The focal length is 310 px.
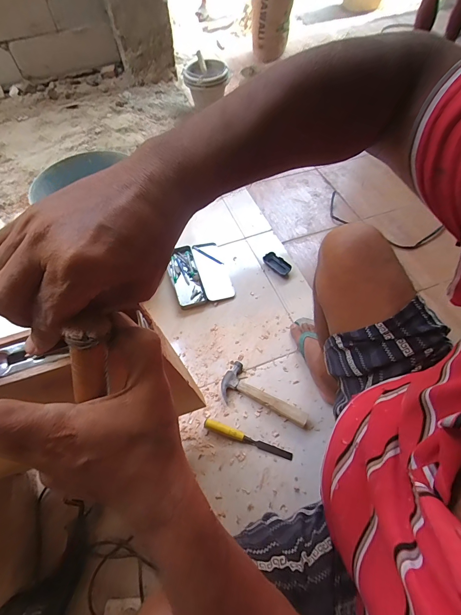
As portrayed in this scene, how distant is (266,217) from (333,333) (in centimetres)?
80.1

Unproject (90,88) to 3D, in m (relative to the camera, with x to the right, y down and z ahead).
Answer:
(-0.836, -1.304, 1.845)

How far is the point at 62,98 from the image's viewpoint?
69.33 inches

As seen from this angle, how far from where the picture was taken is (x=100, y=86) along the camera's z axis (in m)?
1.878

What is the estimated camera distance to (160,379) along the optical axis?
21.5 centimetres

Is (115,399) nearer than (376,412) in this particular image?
Yes

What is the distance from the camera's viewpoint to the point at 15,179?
4.544 feet

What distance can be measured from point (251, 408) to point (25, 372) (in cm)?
71.4

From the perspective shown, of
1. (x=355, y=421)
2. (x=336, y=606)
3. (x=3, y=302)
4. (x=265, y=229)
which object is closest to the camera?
(x=3, y=302)

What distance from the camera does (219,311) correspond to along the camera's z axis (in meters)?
1.023

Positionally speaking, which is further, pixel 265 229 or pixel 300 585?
pixel 265 229

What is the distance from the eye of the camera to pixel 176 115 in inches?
69.79

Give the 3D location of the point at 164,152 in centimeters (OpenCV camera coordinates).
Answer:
(-4.4, -10.4, 20.8)

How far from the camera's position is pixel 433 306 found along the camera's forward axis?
110.4cm

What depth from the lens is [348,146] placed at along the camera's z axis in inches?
11.38

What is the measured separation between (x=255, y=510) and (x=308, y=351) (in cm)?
42.2

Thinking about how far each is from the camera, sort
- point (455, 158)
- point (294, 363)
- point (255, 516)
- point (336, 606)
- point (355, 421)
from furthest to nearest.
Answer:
1. point (294, 363)
2. point (255, 516)
3. point (355, 421)
4. point (336, 606)
5. point (455, 158)

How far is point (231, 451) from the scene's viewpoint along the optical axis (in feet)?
2.638

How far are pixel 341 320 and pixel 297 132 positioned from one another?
36.7cm

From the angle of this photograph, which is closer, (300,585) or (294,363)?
(300,585)

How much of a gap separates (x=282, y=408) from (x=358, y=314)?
0.396 metres

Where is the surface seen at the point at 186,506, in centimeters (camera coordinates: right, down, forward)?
(-3.0, 13.7, 21.4)

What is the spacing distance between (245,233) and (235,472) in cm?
83.0
